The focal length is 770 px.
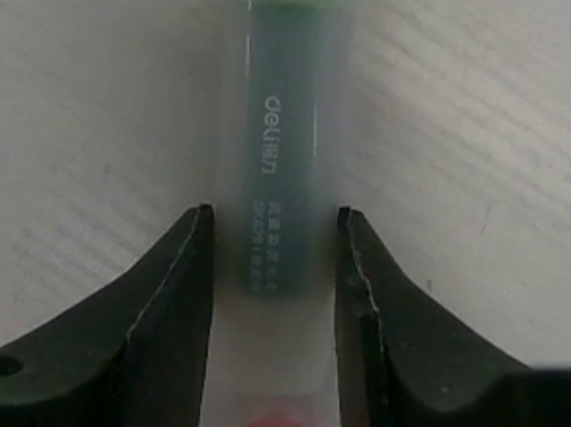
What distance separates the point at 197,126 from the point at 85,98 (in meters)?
0.022

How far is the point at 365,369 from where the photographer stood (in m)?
0.079

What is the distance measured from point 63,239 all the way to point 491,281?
0.087 meters

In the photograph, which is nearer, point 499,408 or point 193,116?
point 499,408

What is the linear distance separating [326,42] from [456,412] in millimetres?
102

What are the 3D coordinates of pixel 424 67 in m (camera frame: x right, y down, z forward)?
(0.028, -0.029, 0.150)

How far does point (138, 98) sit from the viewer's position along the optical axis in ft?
0.494

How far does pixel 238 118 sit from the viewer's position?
143 mm

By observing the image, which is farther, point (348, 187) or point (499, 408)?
point (348, 187)

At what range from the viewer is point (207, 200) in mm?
155

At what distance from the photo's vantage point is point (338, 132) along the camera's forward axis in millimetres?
143

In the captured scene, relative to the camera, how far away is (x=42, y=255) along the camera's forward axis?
0.157m

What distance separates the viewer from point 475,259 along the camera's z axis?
6.22 inches

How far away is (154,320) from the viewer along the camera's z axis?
0.092 metres

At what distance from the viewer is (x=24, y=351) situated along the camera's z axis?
0.270 ft

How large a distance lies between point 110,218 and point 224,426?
4.9cm

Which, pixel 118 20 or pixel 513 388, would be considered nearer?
pixel 513 388

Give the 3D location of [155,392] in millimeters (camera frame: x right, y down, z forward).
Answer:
(-14, 19, 87)

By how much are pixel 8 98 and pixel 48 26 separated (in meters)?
0.016

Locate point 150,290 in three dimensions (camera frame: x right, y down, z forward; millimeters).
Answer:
(-18, 10, 102)

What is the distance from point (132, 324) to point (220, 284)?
6.0cm
